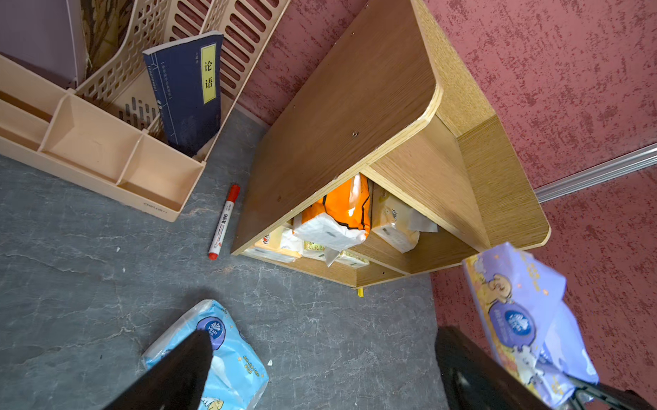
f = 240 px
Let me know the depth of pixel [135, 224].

0.354 m.

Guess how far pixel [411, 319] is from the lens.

0.717 m.

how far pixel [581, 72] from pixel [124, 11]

0.833 m.

